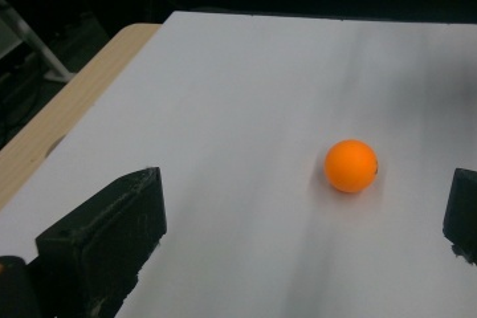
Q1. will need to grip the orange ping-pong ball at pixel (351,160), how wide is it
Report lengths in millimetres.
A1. Somewhere near 37 mm.

